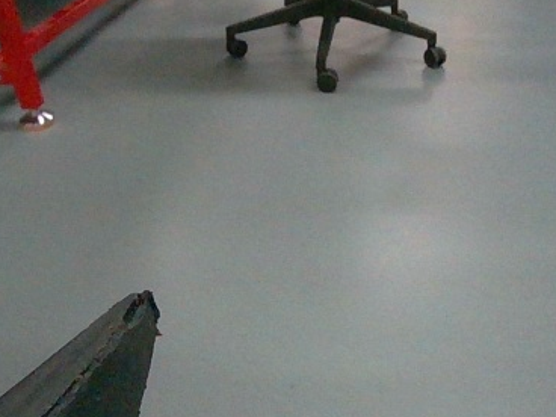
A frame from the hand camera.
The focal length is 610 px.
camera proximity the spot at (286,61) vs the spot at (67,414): The spot at (67,414).
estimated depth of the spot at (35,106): 153 centimeters.
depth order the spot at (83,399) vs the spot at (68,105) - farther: The spot at (68,105).
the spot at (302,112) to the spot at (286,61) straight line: 37 centimeters.
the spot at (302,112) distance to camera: 155 centimeters.
